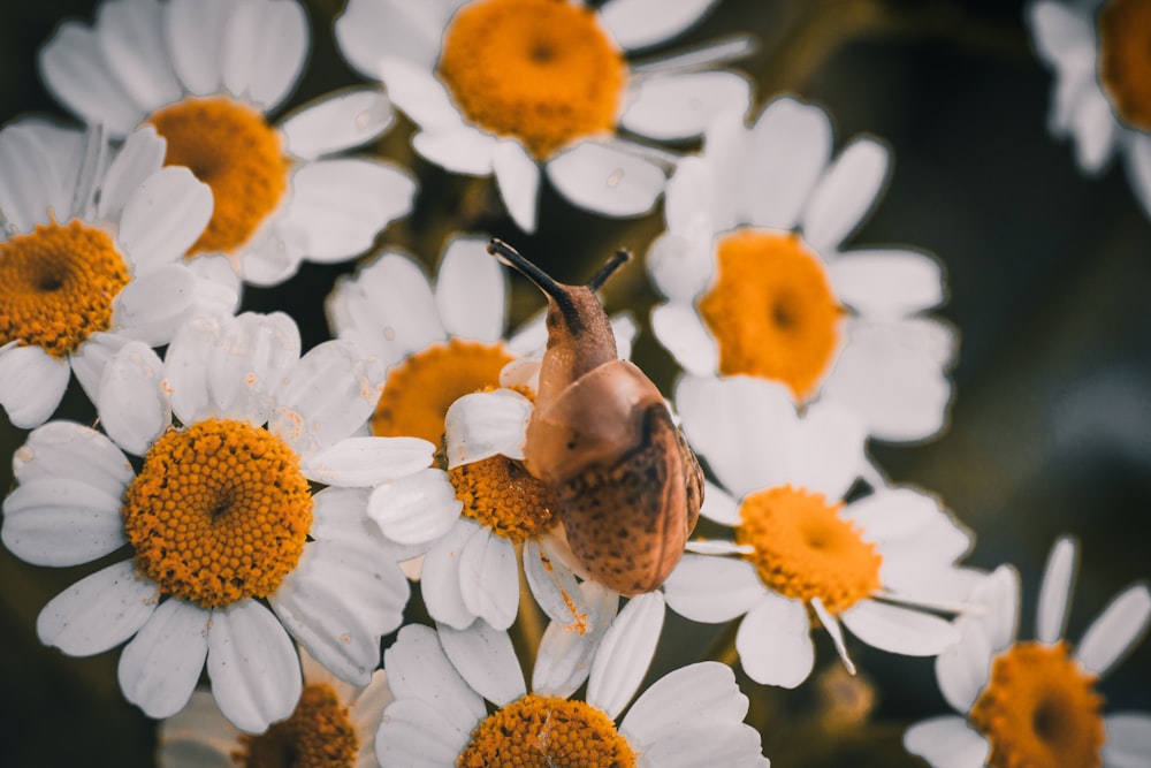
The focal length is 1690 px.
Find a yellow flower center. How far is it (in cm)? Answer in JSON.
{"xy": [218, 511], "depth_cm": 7.8}
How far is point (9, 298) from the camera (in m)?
0.08
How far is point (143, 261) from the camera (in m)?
0.08
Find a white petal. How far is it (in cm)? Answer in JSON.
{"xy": [342, 605], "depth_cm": 7.7}
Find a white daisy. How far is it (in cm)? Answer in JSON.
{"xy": [800, 273], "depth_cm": 10.1}
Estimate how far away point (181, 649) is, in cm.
7.6
